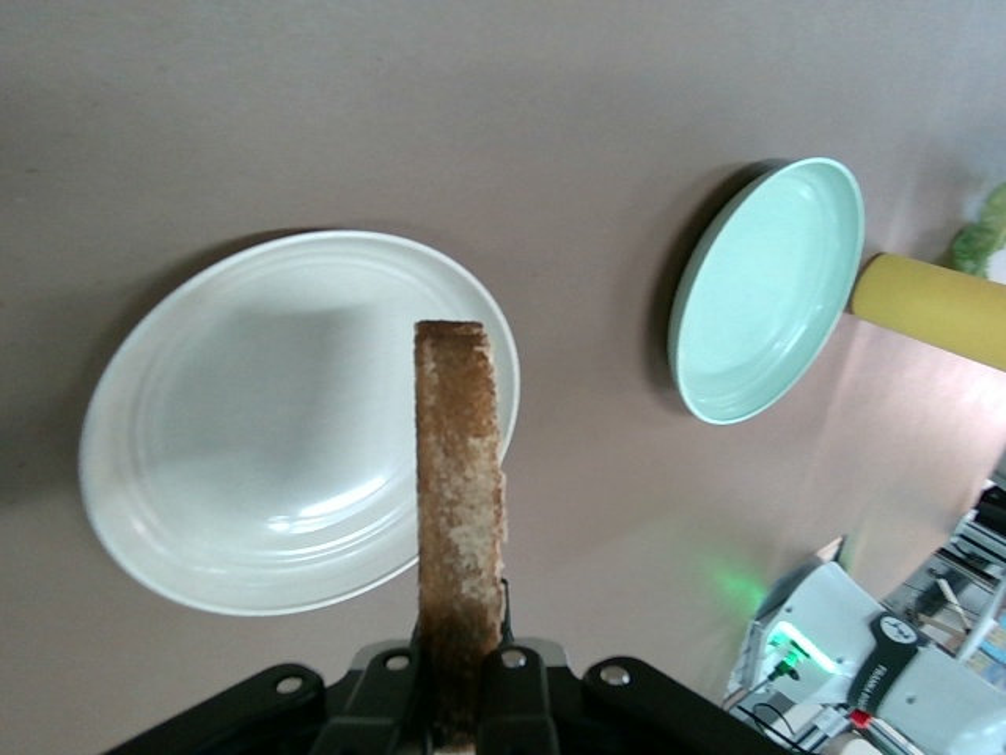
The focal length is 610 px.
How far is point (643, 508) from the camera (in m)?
0.510
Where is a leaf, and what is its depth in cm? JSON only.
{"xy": [983, 236], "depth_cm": 62.3}
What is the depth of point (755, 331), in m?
0.478
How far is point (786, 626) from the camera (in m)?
0.773
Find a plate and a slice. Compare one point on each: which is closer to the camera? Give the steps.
Plate: pixel (249, 436), depth ≈ 27.7 cm
Slice: pixel (462, 526), depth ≈ 12.3 cm
Depths: 12.3 < 27.7
Answer: slice
